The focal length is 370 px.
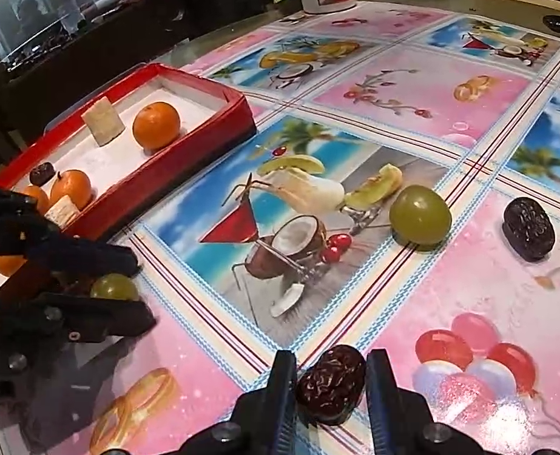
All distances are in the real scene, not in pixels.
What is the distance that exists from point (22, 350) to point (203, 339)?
76 mm

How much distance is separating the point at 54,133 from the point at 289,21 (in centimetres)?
32.5

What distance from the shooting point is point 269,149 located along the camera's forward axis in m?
0.233

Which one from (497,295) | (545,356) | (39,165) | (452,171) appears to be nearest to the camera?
(545,356)

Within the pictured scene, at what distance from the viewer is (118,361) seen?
0.505ft

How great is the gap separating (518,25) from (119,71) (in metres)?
1.275

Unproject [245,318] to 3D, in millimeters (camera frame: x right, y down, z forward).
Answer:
(-15, 38, 151)

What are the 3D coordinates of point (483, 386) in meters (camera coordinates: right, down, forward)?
(0.068, 0.053, 0.104)

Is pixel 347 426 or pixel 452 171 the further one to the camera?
pixel 452 171

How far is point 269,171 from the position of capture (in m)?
0.216

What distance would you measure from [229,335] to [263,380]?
0.026m

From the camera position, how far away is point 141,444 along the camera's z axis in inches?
4.85

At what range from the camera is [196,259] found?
0.601 ft

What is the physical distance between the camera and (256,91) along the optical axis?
0.303 m

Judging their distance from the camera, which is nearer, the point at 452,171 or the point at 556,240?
the point at 556,240

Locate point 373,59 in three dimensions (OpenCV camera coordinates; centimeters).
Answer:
(7.7, -15.1, 29.9)

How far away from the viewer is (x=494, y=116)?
0.203 m

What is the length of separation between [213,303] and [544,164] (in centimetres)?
18.7

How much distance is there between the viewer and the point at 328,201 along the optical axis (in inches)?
7.31

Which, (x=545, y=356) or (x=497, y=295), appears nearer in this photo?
(x=545, y=356)

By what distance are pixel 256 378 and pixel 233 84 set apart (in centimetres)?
27.7

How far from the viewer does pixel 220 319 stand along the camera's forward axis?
155 millimetres

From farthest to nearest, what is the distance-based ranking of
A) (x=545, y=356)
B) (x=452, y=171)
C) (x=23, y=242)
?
1. (x=452, y=171)
2. (x=23, y=242)
3. (x=545, y=356)
